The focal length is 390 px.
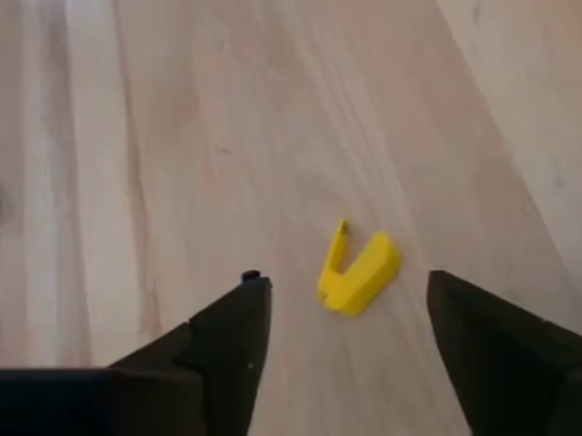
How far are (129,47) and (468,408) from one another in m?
0.283

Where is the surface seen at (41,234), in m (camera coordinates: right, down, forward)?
(-0.157, 0.010, 0.253)

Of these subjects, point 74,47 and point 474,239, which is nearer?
point 474,239

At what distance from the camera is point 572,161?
151mm

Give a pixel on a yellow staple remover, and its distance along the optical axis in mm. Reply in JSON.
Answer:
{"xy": [354, 273], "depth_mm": 156}

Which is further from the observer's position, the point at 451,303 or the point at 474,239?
the point at 474,239

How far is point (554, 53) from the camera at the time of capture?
164mm

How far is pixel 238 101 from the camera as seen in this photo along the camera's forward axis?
0.222 meters

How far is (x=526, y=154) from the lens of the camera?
15.8cm

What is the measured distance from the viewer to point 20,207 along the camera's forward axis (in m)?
0.267

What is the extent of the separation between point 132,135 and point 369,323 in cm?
18.1

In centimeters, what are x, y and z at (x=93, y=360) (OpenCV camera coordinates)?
(-10.5, 7.7, 21.4)

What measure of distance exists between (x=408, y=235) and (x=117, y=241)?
0.532 ft

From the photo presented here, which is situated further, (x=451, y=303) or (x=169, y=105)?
(x=169, y=105)

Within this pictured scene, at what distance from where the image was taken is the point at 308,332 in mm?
174

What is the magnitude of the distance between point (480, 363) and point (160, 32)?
10.54 inches

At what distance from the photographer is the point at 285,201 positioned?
0.639ft

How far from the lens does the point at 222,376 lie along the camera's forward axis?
0.216 feet
